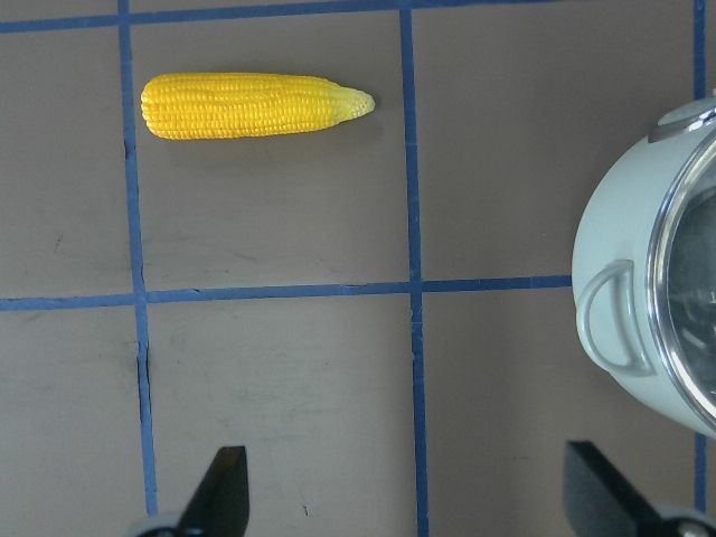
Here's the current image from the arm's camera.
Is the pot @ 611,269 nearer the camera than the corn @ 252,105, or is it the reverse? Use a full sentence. Looking at the pot @ 611,269 and the corn @ 252,105, the camera sits closer to the pot.
